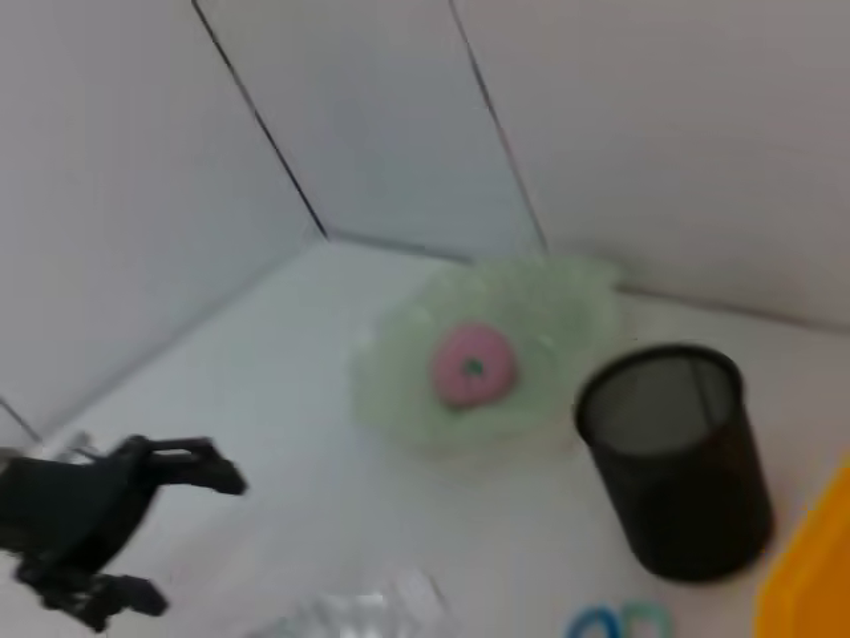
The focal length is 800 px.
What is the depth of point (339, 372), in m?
0.76
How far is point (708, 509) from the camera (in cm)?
39.1
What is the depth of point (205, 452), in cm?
49.7
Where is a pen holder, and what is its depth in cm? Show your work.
Position in the image: (678, 460)
Edges: (646, 349), (700, 581)
Apparent size = √((700 − 646)² + (581 − 349)²) = 238 px
True size ≈ 12.2 cm
Depth = focal length × true size / apparent size = 800 × 12.2 / 238 = 41.0 cm
